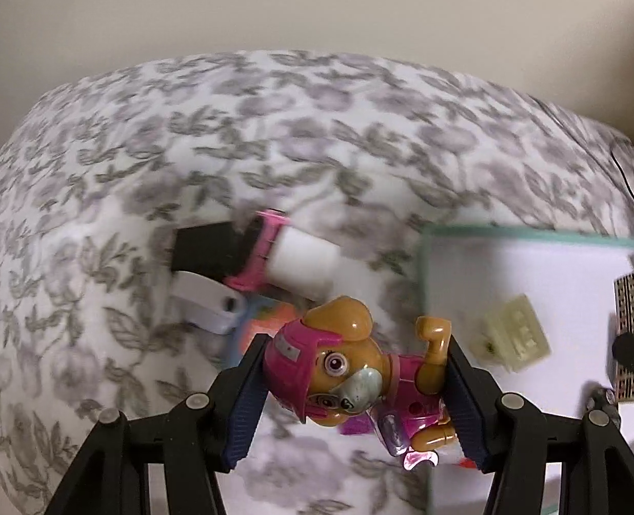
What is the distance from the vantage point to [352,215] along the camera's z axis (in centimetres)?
25.9

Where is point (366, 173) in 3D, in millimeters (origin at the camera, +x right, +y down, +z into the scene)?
(44, -75, 274)

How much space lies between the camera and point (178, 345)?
8.61 inches

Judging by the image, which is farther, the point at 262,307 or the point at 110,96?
the point at 110,96

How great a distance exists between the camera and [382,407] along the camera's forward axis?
9.6 cm

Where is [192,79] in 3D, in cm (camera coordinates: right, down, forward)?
(-18.3, -25.0, 37.2)

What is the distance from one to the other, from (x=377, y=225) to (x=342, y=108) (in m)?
0.156

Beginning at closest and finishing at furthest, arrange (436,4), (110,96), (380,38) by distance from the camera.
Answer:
(436,4)
(380,38)
(110,96)

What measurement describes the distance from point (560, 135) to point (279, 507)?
20.15 inches

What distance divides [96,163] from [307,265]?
31.7 cm

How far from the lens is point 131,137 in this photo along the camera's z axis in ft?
1.075

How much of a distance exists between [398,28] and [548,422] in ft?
1.497

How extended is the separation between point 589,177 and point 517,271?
8.20 inches

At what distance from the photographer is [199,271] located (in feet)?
0.701

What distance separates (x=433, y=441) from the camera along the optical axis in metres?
0.091

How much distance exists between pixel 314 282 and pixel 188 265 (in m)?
0.093

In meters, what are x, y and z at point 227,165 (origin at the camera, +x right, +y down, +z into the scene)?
(-0.088, -0.088, 0.289)

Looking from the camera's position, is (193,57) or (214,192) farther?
(193,57)

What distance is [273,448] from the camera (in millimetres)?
185

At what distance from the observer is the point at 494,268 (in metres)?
0.230

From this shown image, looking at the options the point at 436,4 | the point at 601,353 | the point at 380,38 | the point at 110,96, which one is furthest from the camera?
the point at 110,96

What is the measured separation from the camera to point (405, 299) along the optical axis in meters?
0.227

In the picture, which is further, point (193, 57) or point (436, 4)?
point (193, 57)
